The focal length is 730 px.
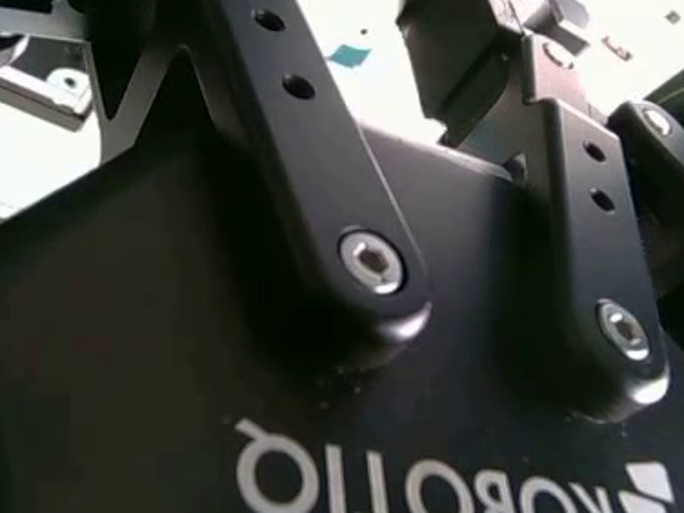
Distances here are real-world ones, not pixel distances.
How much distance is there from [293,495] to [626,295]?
1.96 inches

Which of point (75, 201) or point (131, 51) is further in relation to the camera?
point (131, 51)

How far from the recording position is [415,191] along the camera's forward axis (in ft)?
0.313

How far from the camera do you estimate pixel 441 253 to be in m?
0.090

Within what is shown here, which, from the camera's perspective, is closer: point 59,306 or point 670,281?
point 59,306

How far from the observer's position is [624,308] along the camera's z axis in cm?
8.8

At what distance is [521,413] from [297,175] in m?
0.036

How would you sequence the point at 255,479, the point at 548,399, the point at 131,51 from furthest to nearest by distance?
the point at 131,51 > the point at 548,399 > the point at 255,479

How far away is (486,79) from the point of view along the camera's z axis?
0.139 metres

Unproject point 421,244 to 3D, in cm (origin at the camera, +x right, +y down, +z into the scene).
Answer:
(1.0, -0.2, 9.0)

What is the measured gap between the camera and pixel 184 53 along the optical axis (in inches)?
3.71

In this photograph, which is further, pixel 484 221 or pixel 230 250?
pixel 484 221

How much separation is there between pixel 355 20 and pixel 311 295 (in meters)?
0.110

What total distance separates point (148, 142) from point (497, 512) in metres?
0.055

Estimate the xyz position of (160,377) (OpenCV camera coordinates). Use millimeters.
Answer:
(-16, 11, 66)

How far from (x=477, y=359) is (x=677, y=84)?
1833 mm

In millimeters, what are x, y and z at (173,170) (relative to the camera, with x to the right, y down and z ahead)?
(-19, -10, 82)

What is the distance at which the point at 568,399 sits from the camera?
8.4cm

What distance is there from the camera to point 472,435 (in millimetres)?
76

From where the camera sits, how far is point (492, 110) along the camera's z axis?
0.133 meters

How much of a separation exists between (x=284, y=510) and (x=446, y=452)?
19 mm

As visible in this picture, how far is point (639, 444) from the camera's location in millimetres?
86

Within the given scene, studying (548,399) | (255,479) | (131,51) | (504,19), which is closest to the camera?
(255,479)
